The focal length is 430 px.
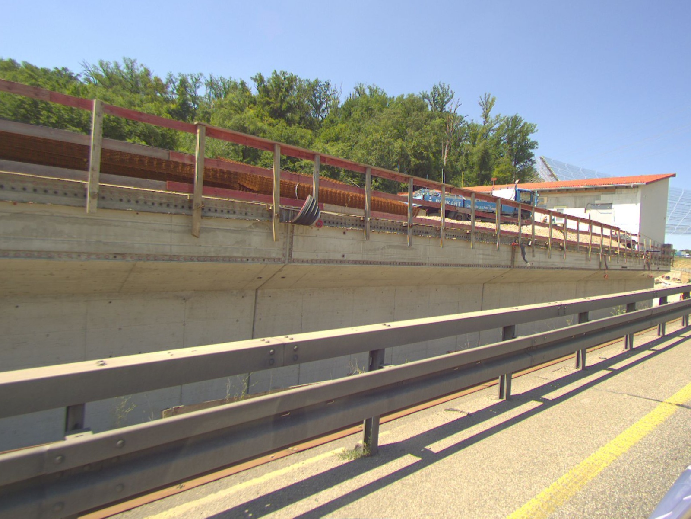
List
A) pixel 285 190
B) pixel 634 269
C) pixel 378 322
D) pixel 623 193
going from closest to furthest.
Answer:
pixel 285 190, pixel 378 322, pixel 634 269, pixel 623 193

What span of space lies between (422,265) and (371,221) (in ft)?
7.71

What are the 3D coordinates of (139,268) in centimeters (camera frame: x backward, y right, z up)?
(-761, -360, -15)

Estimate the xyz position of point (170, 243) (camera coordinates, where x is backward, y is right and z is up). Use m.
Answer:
(-7.65, -3.09, 0.28)

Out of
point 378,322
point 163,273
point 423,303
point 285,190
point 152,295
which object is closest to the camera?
point 163,273

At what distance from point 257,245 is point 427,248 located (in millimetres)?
5535

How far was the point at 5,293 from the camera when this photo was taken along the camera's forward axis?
23.2 ft

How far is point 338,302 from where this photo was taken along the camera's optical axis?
11.7 m

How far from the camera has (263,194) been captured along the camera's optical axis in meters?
8.66

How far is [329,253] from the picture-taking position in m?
10.0

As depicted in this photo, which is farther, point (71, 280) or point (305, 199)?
point (305, 199)

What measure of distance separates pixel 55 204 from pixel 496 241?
501 inches

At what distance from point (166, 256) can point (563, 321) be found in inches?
814

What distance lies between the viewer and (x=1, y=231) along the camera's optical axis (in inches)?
242

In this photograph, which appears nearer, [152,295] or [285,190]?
[152,295]

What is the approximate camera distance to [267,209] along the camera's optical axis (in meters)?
8.88

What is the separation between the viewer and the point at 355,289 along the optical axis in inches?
477

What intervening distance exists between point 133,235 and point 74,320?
6.45ft

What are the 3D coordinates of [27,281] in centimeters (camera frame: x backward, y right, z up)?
(-691, -500, -33)

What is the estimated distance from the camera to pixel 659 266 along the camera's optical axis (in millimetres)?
31856

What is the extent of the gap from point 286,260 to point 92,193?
12.5 feet

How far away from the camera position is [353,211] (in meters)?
10.3
